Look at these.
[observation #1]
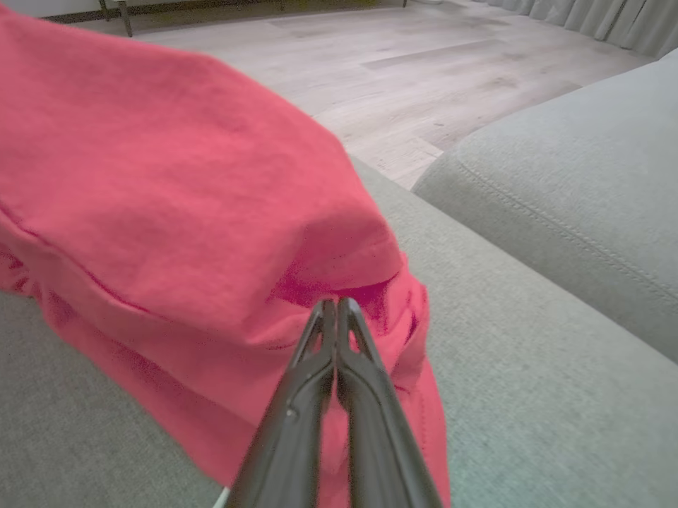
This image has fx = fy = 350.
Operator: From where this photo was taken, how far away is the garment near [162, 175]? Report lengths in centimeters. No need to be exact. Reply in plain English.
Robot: Approximately 10 centimetres.
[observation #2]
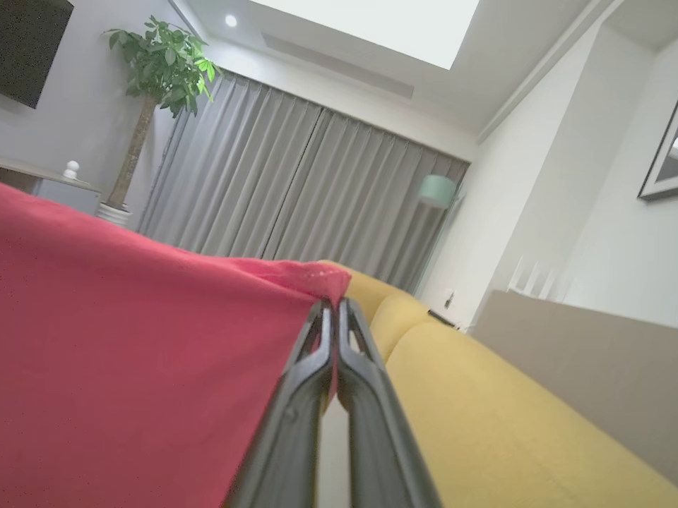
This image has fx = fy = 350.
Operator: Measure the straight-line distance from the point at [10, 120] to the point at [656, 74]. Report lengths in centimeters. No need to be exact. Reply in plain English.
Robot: About 343 centimetres, straight-line.
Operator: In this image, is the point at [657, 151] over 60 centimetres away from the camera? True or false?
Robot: true
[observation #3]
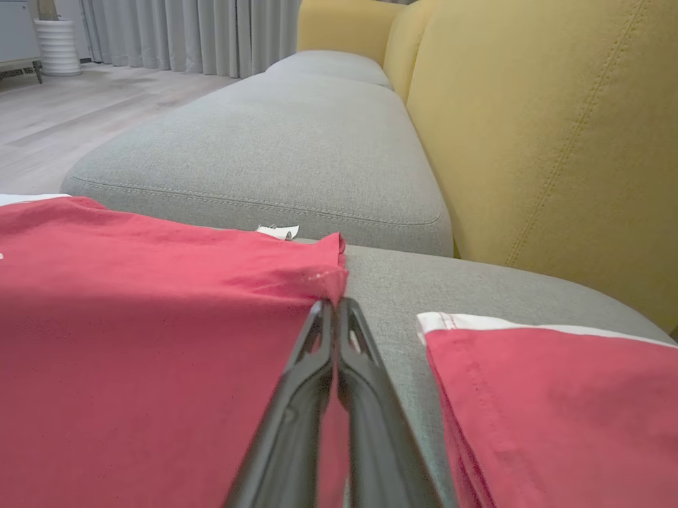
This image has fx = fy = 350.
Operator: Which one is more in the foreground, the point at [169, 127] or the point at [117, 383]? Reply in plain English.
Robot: Should be the point at [117, 383].
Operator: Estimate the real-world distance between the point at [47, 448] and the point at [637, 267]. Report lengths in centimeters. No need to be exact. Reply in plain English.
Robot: Estimated: 55 centimetres.
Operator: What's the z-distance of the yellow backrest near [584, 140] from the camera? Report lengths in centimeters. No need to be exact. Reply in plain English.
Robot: Around 36 centimetres.
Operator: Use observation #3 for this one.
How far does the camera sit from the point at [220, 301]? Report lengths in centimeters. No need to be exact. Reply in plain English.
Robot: Around 19 centimetres.
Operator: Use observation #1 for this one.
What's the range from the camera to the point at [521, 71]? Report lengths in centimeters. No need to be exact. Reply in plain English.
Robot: Approximately 180 centimetres.
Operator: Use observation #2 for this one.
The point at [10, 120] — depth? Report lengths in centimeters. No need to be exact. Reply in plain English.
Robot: 213 centimetres or so.
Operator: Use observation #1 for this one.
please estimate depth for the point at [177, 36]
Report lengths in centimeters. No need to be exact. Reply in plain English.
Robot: Approximately 164 centimetres.
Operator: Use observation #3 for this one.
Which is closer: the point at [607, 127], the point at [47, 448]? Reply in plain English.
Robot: The point at [47, 448] is closer to the camera.
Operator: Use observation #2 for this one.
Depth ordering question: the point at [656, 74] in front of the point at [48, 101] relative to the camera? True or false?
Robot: true
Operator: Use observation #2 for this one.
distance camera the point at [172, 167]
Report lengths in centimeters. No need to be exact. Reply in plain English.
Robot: About 365 centimetres.
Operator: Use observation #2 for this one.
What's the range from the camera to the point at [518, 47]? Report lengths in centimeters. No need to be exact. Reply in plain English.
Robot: I'd say 221 centimetres.
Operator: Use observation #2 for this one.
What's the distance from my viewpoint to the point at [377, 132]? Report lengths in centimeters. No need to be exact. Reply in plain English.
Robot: Roughly 350 centimetres.
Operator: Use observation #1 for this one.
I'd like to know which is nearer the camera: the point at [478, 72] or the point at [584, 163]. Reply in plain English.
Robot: Going with the point at [584, 163].
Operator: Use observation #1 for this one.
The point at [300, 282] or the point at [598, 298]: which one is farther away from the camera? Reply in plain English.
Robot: The point at [598, 298] is more distant.
